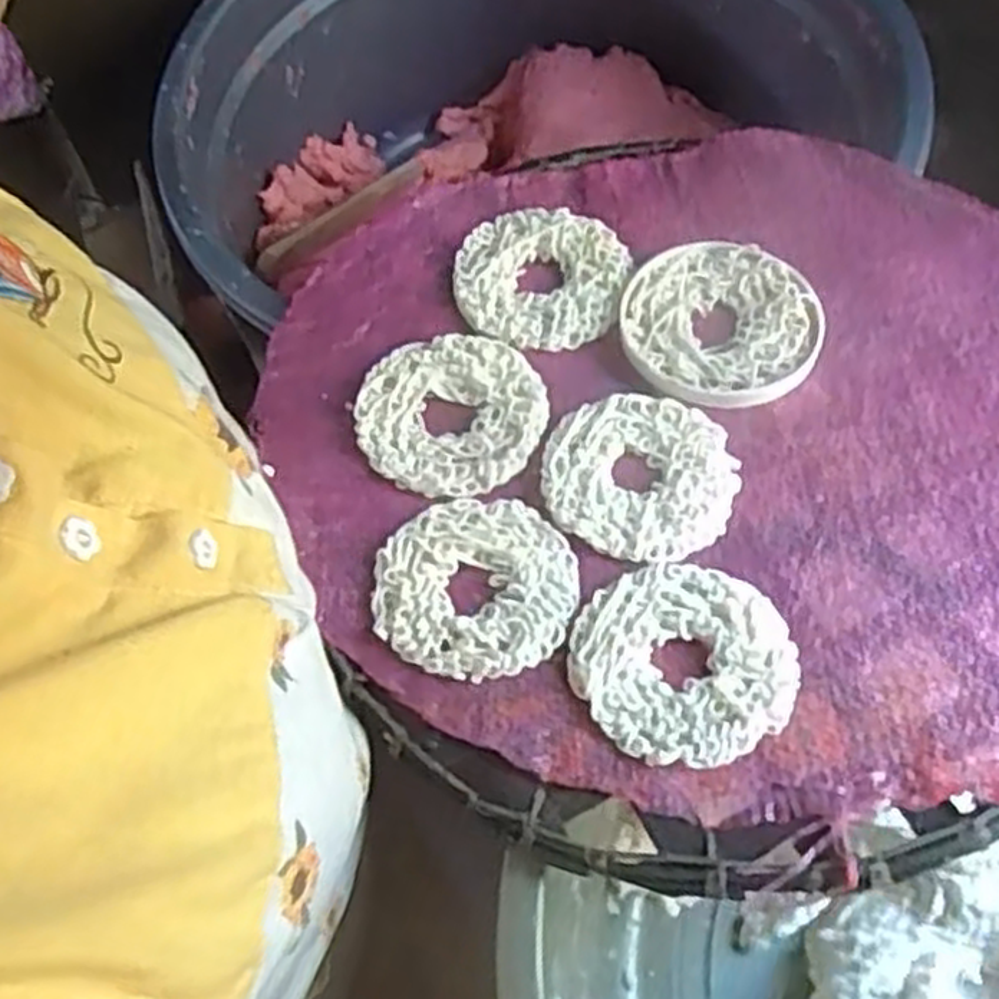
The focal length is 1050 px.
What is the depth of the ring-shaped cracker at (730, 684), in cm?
39.2
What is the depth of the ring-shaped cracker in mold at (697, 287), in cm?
47.0
